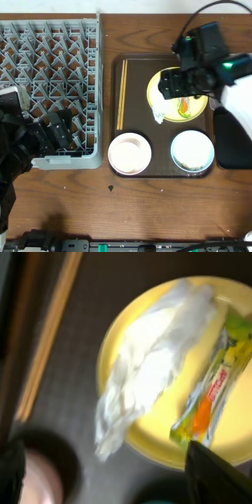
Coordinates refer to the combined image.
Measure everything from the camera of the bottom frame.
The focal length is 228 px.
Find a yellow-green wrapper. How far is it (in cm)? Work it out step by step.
Location: (217, 385)
Edge pixels: (183, 450), (247, 321)
Span in the image = sqrt((247 - 183)**2 + (450 - 321)**2) = 144 px
Real span ~ 14.1 cm
Depth = focal length * real span / span in the image = 228 * 14.1 / 144 = 22.3 cm
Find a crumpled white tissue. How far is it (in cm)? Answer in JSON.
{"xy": [151, 367], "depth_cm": 24.7}
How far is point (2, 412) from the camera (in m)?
0.300
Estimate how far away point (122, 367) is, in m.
0.254
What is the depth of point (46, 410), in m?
0.286
